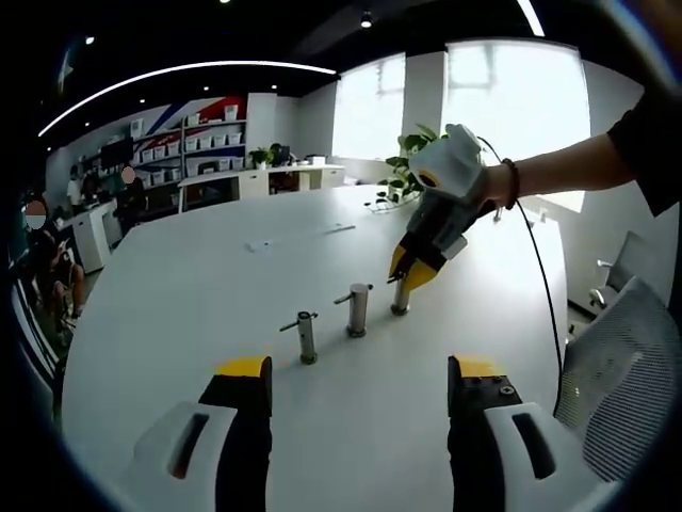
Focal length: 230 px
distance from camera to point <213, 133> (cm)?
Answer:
359.4 centimeters.
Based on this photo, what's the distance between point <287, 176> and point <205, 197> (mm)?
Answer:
1906 millimeters.
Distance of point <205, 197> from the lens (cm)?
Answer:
367.8 centimeters.
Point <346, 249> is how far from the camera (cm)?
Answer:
49.1 centimeters.
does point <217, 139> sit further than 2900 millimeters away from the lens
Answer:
Yes.
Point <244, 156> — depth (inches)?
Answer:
166.0 inches.
